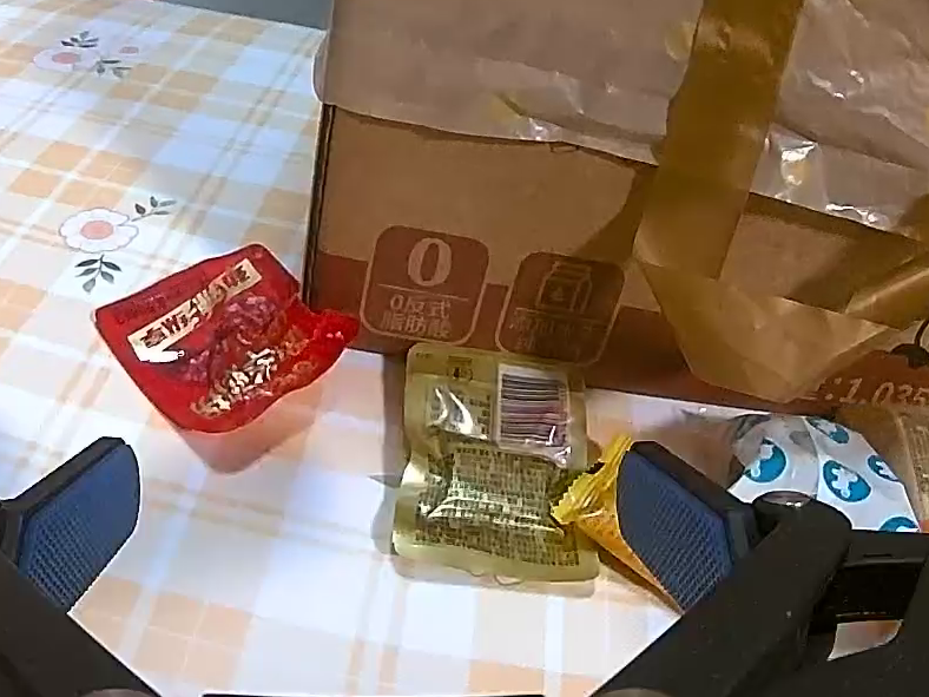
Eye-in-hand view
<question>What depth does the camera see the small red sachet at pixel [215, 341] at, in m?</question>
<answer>About 0.284 metres</answer>
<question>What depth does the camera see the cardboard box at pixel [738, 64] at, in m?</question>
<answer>About 0.229 metres</answer>
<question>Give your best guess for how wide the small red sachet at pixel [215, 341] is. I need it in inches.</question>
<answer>About 2.5 inches</answer>
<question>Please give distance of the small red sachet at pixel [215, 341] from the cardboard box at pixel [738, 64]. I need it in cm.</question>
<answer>About 18.3 centimetres</answer>
